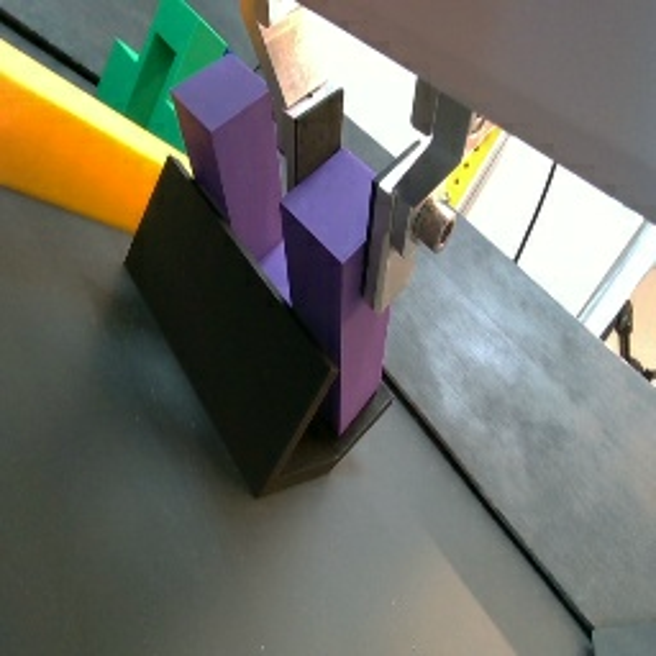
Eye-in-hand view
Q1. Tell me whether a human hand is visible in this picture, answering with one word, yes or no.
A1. No

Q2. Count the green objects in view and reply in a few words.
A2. One green object

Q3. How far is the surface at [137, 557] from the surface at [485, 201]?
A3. 0.573 m

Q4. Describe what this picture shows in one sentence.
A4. A metal gripper is at a purple piece with two upright prongs sitting in a black holder on a dark grey surface, with orange-yellow and green pieces nearby.

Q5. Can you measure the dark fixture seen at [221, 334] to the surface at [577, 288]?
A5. 0.475 m

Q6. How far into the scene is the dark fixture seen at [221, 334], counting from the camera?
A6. 0.166 m

